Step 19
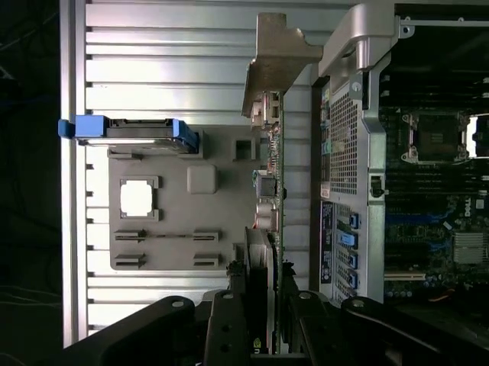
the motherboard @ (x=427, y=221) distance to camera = 428mm.
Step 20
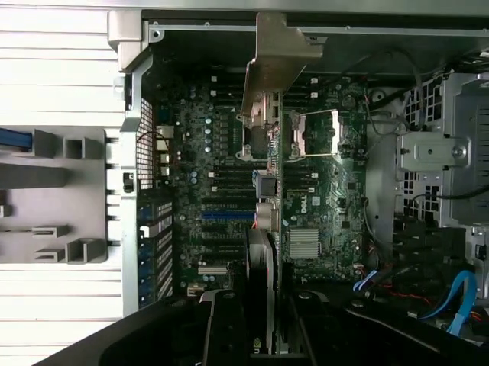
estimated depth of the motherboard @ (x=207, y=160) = 442mm.
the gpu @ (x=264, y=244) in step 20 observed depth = 136mm.
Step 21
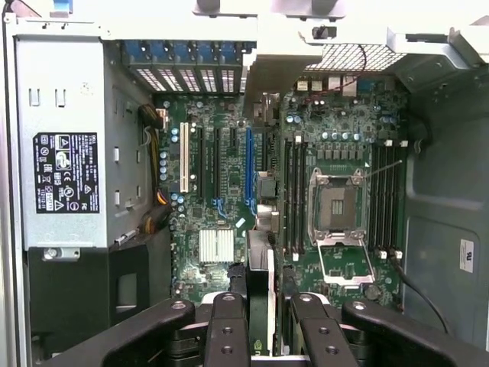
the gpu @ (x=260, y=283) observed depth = 124mm.
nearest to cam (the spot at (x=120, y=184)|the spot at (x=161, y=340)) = The spot at (x=161, y=340).
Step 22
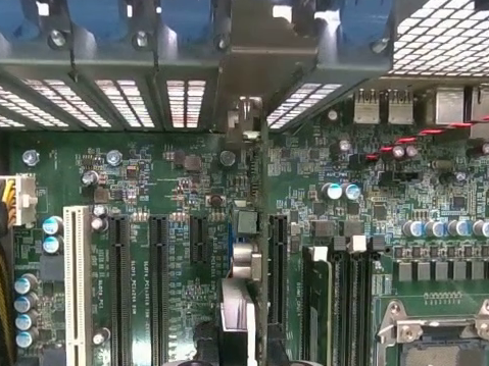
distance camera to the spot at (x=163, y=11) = 89mm.
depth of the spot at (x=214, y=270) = 209mm.
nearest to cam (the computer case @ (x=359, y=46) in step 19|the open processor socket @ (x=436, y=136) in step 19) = The computer case.
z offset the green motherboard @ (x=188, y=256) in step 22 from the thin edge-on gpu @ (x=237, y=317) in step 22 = 79mm.
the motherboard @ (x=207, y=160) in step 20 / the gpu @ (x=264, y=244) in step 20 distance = 318mm.
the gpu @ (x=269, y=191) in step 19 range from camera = 148mm.
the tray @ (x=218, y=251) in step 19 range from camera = 438mm.
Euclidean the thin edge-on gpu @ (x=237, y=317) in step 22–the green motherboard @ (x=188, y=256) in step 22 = 84mm.
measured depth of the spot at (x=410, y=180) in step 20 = 438mm.
